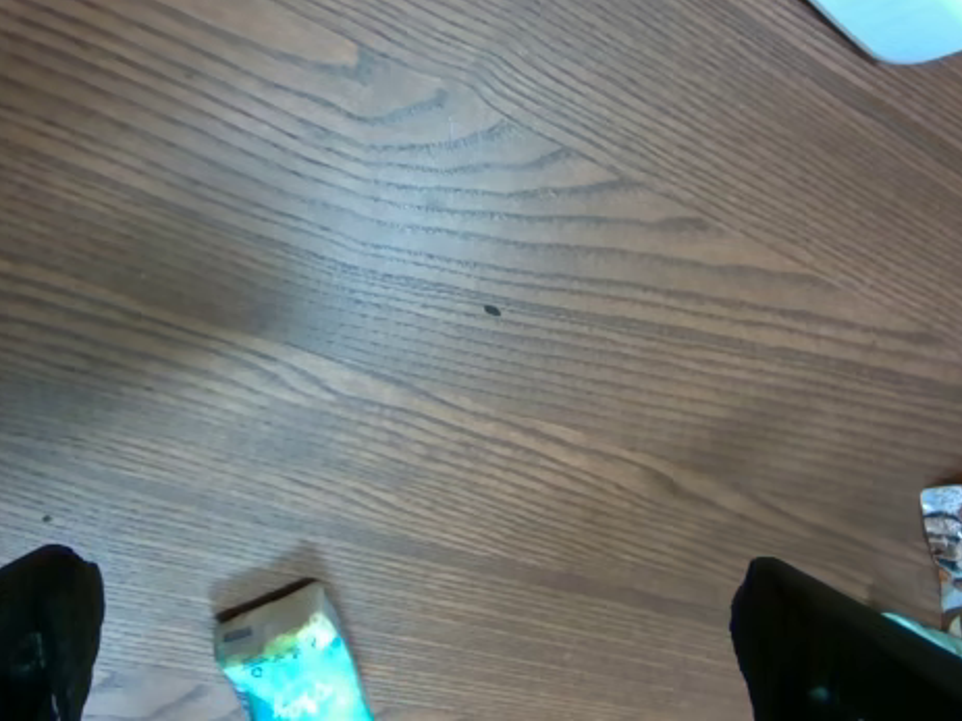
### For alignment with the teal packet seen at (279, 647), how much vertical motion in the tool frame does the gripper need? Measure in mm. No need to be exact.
162 mm down.

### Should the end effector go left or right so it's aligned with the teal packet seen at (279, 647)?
Left.

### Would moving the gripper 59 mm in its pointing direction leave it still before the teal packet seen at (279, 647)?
Yep.

